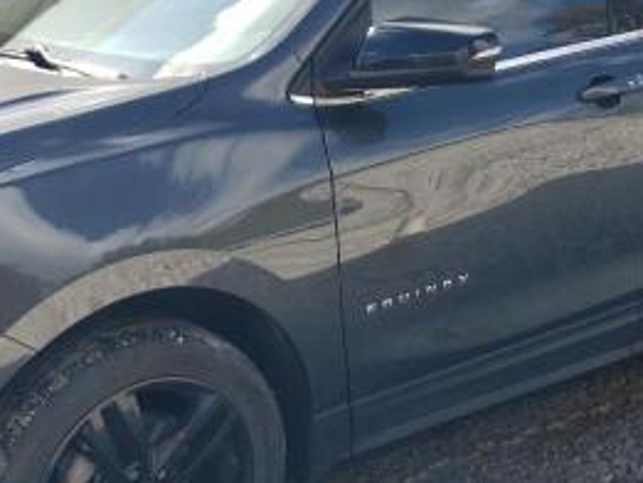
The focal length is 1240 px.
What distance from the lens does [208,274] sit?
2.84m

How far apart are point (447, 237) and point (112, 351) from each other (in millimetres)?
985

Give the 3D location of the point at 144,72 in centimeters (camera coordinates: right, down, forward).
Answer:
(-44, -42, 308)

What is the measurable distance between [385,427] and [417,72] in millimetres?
956

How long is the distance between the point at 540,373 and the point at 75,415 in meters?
1.54

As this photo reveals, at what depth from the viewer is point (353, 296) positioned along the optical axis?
3.11 metres

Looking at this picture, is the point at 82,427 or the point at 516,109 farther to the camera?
the point at 516,109

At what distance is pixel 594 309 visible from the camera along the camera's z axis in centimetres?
376

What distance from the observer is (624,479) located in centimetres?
390

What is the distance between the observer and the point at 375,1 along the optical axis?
3.21 m

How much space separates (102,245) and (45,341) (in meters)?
0.24

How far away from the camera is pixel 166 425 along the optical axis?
115 inches

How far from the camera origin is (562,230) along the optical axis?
3.57 meters

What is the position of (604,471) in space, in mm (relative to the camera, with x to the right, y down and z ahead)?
(886, 723, 3941)

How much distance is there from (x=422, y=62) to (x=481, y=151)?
0.40m

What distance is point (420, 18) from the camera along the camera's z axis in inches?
130

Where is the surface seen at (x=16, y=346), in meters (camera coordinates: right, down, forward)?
(-0.65, 0.22, 2.59)

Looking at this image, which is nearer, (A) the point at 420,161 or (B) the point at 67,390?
(B) the point at 67,390

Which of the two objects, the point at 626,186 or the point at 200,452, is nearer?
the point at 200,452

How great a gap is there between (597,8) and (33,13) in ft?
5.55

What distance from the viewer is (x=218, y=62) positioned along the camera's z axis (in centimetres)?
303
